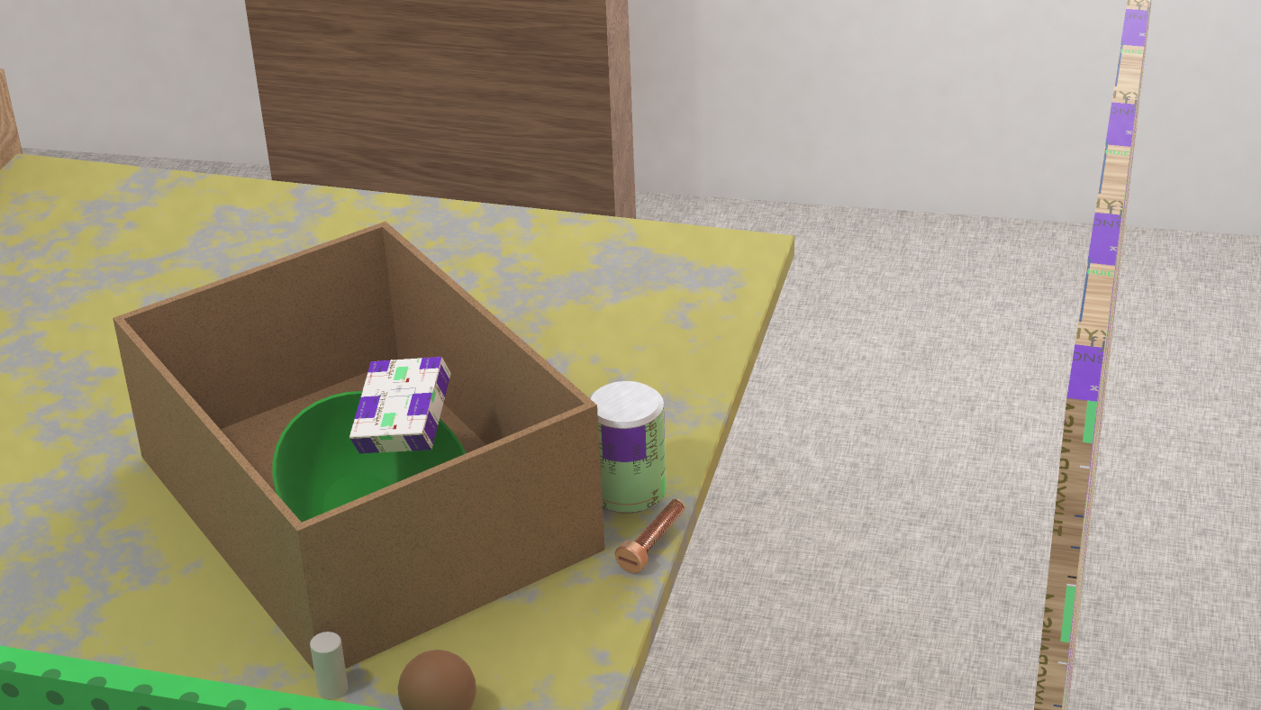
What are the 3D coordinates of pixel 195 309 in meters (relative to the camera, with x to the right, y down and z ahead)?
(-0.430, -0.045, 2.068)

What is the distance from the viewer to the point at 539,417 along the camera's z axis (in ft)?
6.505

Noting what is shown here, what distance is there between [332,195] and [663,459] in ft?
2.381

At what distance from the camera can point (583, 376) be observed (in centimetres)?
221.6

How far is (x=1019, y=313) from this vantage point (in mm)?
3968

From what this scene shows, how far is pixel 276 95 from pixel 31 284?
4.896 ft

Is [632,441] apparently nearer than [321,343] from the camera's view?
Yes

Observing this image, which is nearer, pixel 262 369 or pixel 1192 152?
pixel 262 369

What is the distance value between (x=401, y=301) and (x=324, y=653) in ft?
1.625

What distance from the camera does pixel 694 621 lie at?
10.789 feet

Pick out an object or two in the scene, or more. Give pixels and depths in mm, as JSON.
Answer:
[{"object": "bolt", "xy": [639, 549], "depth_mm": 1937}, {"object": "box", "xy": [400, 405], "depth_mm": 1956}]

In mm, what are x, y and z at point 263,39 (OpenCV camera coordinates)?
(-663, -570, 3780)

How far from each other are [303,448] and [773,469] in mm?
1701

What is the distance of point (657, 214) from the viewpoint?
431.0cm

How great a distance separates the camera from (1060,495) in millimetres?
1441

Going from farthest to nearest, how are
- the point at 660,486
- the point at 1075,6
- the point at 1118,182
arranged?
the point at 1075,6 → the point at 660,486 → the point at 1118,182

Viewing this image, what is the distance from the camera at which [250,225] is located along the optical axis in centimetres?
249.4

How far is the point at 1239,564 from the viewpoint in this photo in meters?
3.355
